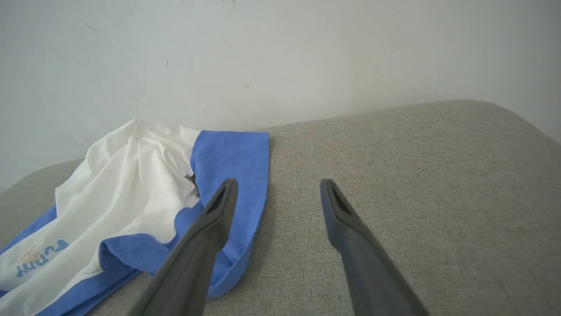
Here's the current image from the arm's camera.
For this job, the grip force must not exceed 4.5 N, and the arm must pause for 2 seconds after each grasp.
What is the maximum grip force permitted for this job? The maximum permitted grip force is 4.5 N.
Given the spot at pixel 437,110 and the spot at pixel 211,80, return the one closer to the camera. Answer in JSON. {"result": "spot at pixel 437,110"}
The garment located at 131,192 closer than 40 centimetres to the lens? Answer in JSON. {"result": true}
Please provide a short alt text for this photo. A crumpled white and blue cloth item lies to the left of a robot gripper's open fingers, in front of a pale wall.
The spot at pixel 400,55 and the spot at pixel 97,181: which of them is farther from the lens? Answer in JSON. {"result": "spot at pixel 400,55"}
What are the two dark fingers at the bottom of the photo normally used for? Gripping and holding objects.
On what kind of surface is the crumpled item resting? A grey-brown, fabric-like surface.
Let me check the distance from the spot at pixel 97,181 to the garment located at 131,192. [centimeters] Answer in JSON. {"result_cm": 4.0}
